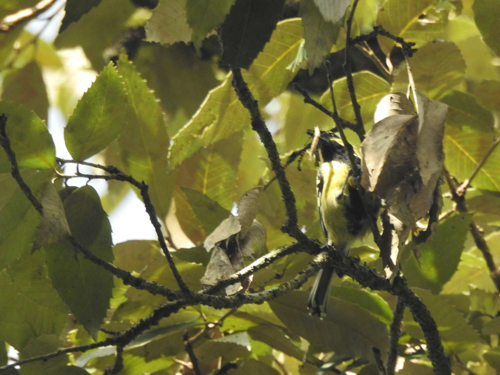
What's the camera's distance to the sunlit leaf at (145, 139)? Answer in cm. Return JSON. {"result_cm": 65.6}
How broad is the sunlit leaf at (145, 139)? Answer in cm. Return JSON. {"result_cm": 3.6}
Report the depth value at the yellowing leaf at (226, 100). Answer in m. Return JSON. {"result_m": 0.630}
